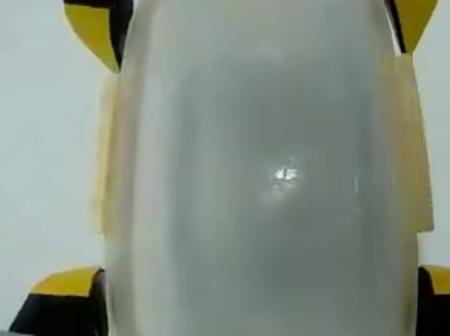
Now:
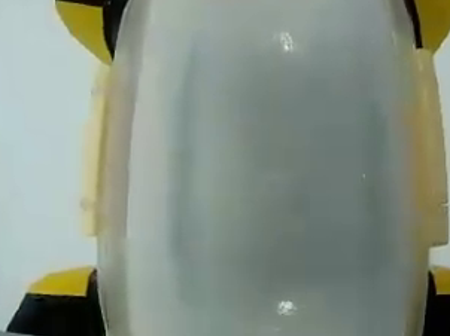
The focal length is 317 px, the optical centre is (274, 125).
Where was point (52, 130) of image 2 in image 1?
[59, 254]
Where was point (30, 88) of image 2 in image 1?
[24, 205]
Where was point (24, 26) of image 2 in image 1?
[4, 130]
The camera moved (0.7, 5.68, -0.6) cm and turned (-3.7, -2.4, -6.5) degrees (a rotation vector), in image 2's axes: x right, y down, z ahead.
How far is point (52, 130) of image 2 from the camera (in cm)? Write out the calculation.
In image 1: (59, 254)
Lens distortion: too large to triangulate
Depth by eye: about 18.2 cm
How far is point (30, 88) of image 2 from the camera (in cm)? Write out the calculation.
In image 1: (24, 205)
Lens distortion: too large to triangulate
Depth by eye: about 19.3 cm
